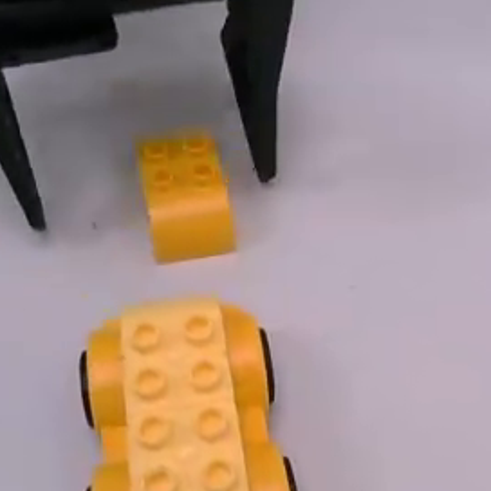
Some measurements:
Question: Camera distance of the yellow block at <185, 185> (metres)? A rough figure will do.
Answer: 0.28 metres from the camera.

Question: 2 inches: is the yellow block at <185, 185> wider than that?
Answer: Nope

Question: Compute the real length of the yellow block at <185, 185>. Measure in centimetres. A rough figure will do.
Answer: 5 centimetres end to end.

